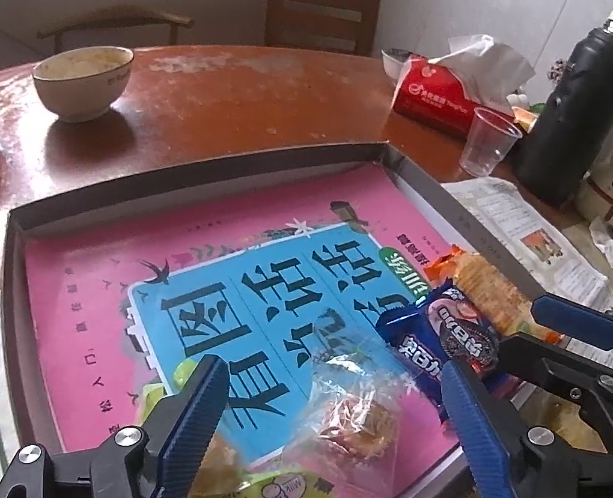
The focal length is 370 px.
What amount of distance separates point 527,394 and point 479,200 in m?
0.265

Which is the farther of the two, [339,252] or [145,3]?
[145,3]

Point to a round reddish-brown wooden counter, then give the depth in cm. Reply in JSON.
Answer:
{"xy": [238, 104], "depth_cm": 41.2}

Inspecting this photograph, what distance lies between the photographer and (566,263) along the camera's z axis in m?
0.337

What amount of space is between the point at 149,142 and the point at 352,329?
255 millimetres

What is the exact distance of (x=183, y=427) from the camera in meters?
0.081

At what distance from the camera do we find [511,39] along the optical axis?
2.533 feet

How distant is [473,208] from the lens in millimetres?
358

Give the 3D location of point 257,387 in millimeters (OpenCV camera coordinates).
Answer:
(-24, 66, 168)

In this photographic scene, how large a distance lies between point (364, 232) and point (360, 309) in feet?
0.236

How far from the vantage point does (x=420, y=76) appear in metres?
0.468

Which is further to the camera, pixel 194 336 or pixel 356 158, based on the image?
pixel 356 158

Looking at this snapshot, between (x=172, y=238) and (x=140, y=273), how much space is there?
0.033m

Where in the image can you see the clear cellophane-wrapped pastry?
[354,420]

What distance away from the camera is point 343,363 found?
15.3 cm

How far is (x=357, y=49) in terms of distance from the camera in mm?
1166

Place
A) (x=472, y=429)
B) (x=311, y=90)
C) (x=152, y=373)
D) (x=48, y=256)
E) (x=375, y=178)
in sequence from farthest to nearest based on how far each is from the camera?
(x=311, y=90) → (x=375, y=178) → (x=48, y=256) → (x=152, y=373) → (x=472, y=429)

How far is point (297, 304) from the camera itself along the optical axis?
20.8 centimetres

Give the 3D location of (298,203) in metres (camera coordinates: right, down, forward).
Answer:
(-0.006, -0.033, 0.272)
